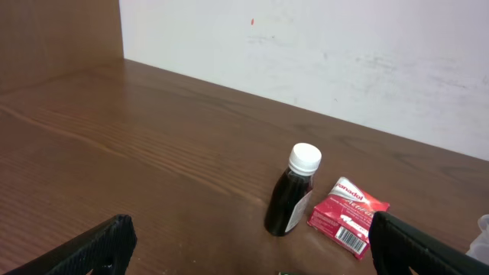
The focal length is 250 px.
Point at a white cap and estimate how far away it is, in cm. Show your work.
Location: (304, 160)
Edge pixels: (299, 174), (309, 145)
Apparent size = √((309 - 299)² + (174 - 145)²) = 31 px
True size ≈ 3.2 cm
Depth = focal length × true size / apparent size = 250 × 3.2 / 31 = 25.8 cm
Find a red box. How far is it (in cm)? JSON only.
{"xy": [341, 216], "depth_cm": 28.6}
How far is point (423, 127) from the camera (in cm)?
54.7
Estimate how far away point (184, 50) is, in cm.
62.9
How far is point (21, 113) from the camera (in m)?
0.411
